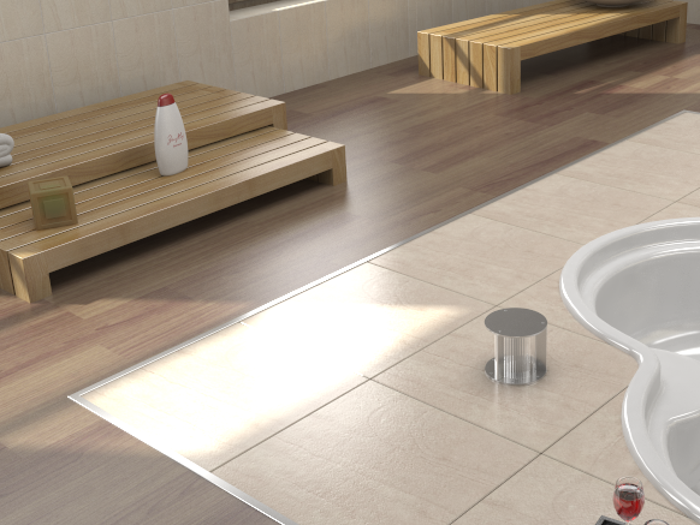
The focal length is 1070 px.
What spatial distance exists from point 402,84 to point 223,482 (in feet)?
10.7

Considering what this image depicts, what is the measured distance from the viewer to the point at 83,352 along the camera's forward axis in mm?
2809

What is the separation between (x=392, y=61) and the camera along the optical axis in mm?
5618

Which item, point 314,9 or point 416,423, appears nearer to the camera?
point 416,423

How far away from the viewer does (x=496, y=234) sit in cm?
337

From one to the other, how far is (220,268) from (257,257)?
13 cm

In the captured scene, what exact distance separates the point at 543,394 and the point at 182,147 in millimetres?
1695

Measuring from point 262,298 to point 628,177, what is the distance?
1.51m

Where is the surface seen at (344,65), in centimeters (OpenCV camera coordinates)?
(-3, -100, 537)

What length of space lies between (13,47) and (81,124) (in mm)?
423

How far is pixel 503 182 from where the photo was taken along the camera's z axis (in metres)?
3.82

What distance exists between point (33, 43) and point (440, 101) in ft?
5.86

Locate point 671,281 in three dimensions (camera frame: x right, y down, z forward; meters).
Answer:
(1.02, 0.06, 3.34)

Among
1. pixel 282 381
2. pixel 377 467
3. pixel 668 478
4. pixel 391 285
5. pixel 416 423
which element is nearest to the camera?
pixel 668 478

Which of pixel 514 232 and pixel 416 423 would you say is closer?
pixel 416 423

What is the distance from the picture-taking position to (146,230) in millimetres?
3325

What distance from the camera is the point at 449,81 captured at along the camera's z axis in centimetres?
519

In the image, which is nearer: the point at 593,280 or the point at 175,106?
the point at 593,280

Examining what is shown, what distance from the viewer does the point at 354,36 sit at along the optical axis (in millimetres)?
5367

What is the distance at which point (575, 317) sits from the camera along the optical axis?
9.21 ft

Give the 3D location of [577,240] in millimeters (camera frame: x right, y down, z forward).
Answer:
(710, -67, 3289)

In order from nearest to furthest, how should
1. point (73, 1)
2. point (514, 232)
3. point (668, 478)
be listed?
point (668, 478), point (514, 232), point (73, 1)

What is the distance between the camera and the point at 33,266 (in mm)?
3078
